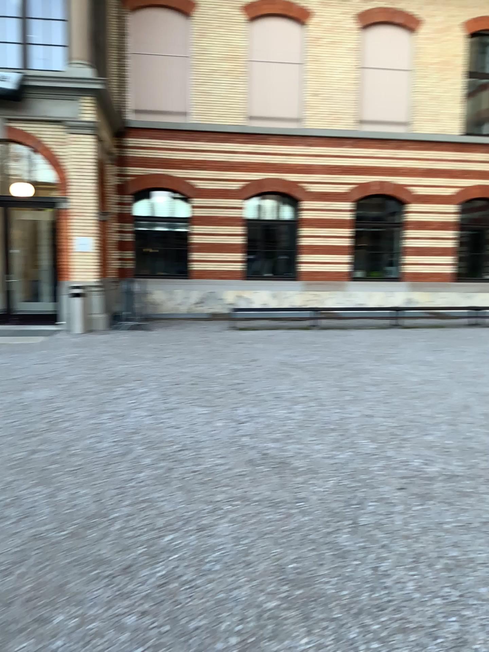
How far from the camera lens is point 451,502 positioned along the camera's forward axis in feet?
11.6

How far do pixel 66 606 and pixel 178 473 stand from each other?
1543 mm

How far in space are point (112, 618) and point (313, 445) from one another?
2.49 meters

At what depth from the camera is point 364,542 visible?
9.86 ft

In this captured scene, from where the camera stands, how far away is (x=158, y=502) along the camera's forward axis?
3.49 m

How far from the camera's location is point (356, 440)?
4652 mm

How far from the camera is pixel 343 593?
8.36 ft

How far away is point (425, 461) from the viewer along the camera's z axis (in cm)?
420

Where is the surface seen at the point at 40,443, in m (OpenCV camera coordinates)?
(-1.69, 1.04, 4.49)

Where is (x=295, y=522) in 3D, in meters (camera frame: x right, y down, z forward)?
(0.31, 1.22, 3.23)

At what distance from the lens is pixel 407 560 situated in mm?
2832

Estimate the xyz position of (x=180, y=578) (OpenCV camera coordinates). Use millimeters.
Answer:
(-308, 1275, 2646)

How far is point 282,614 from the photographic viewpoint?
2.40m

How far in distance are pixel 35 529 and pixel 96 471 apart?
0.85 m

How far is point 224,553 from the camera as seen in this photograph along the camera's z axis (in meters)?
2.88
